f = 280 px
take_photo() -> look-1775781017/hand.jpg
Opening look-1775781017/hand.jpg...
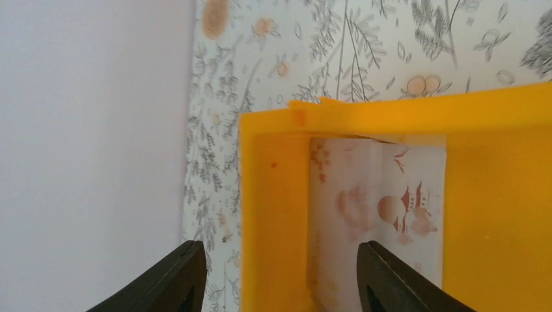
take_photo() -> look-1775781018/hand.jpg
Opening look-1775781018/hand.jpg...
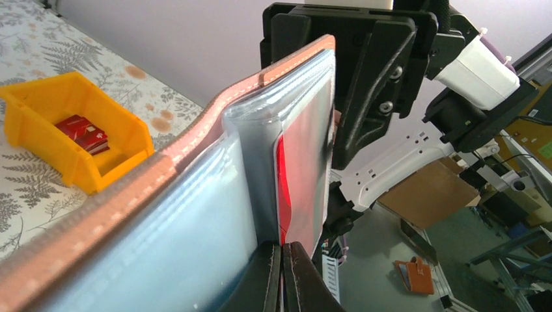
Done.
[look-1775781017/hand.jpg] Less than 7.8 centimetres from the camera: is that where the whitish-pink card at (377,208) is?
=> no
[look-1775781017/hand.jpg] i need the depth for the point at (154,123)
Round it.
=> Estimated at 28 centimetres.
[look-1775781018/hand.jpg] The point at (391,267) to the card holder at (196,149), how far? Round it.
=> ~80 centimetres
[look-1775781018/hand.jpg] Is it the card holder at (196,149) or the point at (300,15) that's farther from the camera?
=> The point at (300,15) sits farther back.
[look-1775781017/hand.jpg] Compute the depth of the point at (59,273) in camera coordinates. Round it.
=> I'd say 24 centimetres.
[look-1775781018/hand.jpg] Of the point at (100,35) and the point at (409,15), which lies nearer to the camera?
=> The point at (409,15) is nearer.
